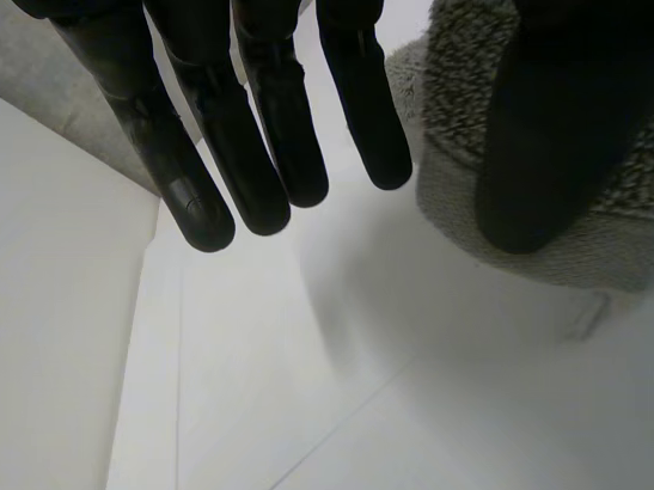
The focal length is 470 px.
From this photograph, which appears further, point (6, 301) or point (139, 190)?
point (139, 190)

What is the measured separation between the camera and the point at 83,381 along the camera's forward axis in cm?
33.3

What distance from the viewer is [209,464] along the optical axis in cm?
21.6

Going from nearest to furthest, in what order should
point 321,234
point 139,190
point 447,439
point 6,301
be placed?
point 447,439 < point 321,234 < point 6,301 < point 139,190

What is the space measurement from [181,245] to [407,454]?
33.0 cm

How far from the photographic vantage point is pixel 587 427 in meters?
0.110

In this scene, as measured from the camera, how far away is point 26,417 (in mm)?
286

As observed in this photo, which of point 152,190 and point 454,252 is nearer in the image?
point 454,252

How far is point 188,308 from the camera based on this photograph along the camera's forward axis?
0.333m

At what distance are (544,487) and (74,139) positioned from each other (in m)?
0.653

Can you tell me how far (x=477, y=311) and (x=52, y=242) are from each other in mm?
409

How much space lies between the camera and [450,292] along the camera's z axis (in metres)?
0.162

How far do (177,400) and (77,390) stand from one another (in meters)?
0.100

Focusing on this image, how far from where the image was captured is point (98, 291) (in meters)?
0.420

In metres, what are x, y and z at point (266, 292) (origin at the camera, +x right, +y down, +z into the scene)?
(-0.034, 0.026, 0.261)

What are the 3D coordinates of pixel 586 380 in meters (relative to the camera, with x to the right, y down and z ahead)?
(0.065, 0.034, 0.115)

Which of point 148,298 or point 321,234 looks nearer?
point 321,234

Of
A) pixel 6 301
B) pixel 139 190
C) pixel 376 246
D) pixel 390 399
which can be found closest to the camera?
pixel 390 399

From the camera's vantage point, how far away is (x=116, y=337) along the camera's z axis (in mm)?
389

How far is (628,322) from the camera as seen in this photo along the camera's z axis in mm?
115

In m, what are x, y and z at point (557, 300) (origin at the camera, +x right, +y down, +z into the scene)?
(0.066, 0.016, 0.131)

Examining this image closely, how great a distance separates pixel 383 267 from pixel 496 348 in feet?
0.221
